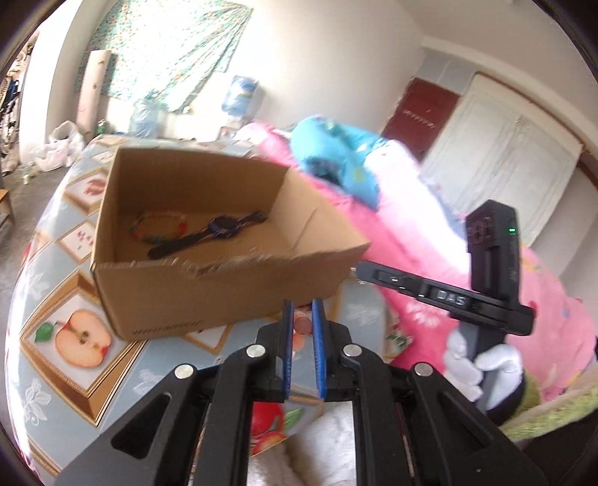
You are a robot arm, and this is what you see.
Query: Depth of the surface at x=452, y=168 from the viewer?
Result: 215.3 centimetres
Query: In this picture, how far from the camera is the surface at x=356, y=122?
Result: 250.6 centimetres
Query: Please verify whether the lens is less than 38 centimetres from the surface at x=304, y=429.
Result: yes
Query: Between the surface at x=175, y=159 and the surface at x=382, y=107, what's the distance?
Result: 312.8 centimetres
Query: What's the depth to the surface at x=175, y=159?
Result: 27.7 centimetres
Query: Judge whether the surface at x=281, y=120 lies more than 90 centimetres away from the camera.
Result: yes
